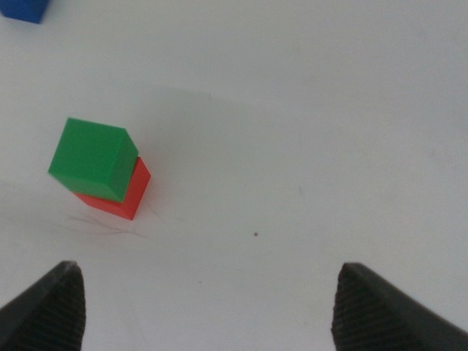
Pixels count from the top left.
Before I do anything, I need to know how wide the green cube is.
6.5 centimeters.

